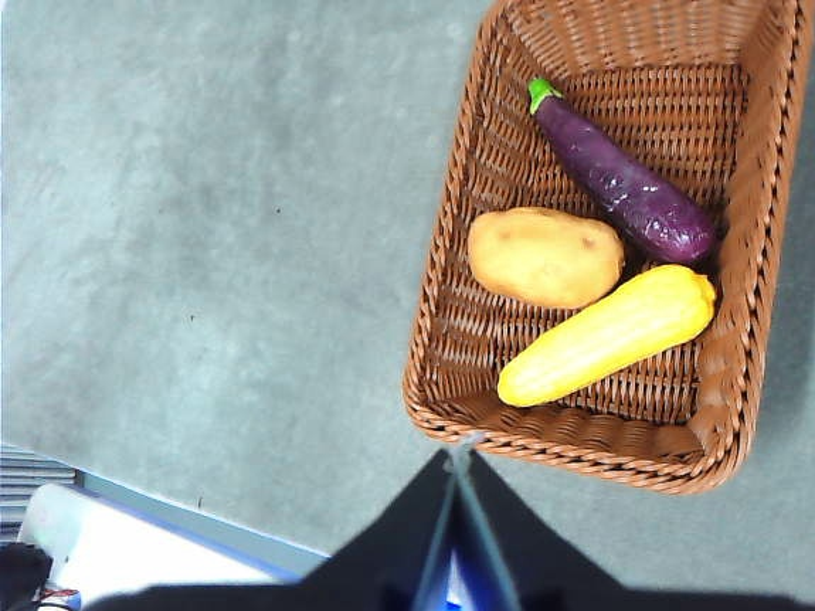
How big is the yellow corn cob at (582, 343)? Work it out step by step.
Actual size ≈ 12.8 cm
Opposite edges: (499, 381), (711, 286)
Size in pixels = √((711 − 499)² + (381 − 286)²) = 232 px
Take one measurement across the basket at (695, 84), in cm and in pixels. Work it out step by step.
Actual size ≈ 19.3 cm
Opposite edges: (440, 201), (780, 252)
Size in pixels = √((780 − 440)² + (252 − 201)²) = 344 px
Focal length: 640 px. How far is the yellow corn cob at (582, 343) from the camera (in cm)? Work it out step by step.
Depth = focal length × actual size / size in pixels = 640 × 12.8 / 232 = 35.3 cm
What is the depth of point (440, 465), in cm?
11.6
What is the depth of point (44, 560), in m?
0.562
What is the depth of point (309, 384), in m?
0.489
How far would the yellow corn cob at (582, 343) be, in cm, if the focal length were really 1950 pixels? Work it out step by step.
Depth = focal length × actual size / size in pixels = 1950 × 12.8 / 232 = 107.6 cm
